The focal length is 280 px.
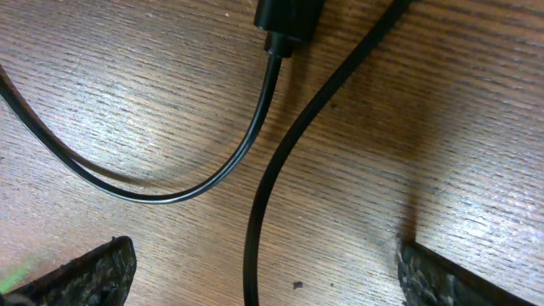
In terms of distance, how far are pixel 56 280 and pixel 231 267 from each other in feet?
0.233

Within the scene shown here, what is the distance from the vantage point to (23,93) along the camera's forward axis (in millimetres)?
108

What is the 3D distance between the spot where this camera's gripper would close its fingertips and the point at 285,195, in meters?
0.021

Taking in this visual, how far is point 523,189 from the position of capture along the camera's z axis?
77mm

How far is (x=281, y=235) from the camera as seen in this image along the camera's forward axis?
0.106 metres

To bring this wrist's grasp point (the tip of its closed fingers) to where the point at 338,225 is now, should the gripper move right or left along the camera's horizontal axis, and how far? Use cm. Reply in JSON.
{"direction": "right", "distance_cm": 2.5}

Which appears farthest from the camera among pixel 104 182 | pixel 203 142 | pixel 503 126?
pixel 104 182

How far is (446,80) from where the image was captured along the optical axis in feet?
0.230

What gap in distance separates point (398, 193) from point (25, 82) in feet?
0.464

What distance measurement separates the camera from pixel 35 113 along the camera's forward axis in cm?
11.1

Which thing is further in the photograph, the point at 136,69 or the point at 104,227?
the point at 104,227

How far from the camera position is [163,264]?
134mm

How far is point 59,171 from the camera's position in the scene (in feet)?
0.403

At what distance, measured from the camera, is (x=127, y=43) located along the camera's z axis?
87mm

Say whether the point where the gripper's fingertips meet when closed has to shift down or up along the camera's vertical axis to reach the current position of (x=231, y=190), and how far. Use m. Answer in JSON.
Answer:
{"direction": "up", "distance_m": 0.020}

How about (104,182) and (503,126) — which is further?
(104,182)

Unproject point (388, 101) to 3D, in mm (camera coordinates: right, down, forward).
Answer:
(33, -14, 76)

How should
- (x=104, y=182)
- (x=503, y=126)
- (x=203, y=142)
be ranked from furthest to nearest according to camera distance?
(x=104, y=182)
(x=203, y=142)
(x=503, y=126)

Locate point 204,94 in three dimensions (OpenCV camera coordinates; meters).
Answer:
(-0.021, -0.018, 0.088)

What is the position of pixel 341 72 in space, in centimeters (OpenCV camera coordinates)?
(1.9, -2.1, 7.4)

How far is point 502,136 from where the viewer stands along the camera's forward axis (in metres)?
0.072

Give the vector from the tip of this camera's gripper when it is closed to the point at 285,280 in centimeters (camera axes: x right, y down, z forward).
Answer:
(0.7, 2.0, 2.2)

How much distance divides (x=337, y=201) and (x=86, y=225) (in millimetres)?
123

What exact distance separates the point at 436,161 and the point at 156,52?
3.58 inches

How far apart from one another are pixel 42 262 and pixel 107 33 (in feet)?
0.499

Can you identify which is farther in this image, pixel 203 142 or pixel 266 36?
pixel 203 142

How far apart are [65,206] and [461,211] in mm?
166
